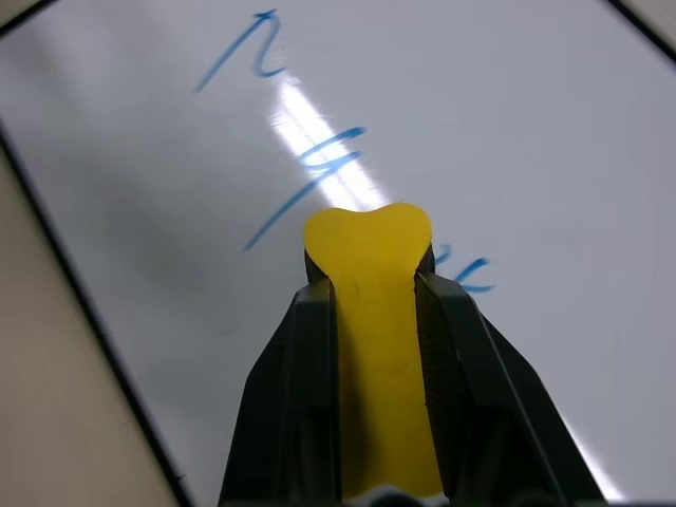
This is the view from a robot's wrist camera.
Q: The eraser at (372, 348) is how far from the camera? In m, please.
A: 0.091
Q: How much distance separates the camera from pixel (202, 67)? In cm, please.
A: 18.9
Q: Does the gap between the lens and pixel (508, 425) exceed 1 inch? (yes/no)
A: Yes.
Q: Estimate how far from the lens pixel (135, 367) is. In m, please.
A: 0.163
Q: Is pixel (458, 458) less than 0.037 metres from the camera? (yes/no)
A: No.
